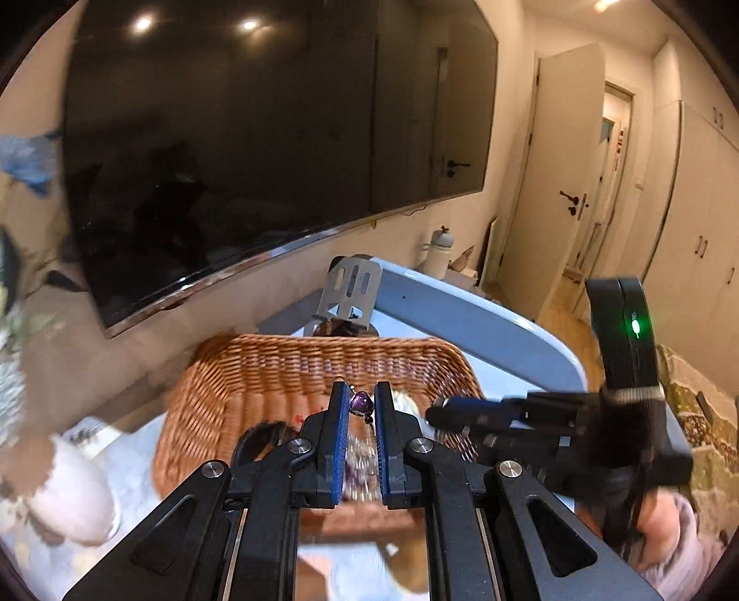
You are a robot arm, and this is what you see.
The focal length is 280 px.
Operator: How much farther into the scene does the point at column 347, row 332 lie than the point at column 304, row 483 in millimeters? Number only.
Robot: 295
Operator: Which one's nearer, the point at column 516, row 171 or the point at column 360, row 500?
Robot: point at column 360, row 500
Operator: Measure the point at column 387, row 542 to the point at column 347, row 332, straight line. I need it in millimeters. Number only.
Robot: 249
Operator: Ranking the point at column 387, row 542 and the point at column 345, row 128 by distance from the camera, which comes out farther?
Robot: point at column 345, row 128
